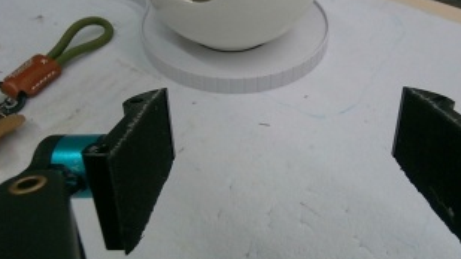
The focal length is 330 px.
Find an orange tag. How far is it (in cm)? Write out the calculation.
Location: (38, 72)
Edges: (8, 95), (54, 60)
Span in pixels = sqrt((54 - 8)^2 + (95 - 60)^2) = 58 px
True span ≈ 4.0 cm
Depth = focal length * true span / span in pixels = 330 * 4.0 / 58 = 22.8 cm
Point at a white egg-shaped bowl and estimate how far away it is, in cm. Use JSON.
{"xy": [230, 5], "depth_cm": 20.1}
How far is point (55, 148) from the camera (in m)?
0.08
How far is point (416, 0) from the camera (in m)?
0.36
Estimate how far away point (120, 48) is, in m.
0.28
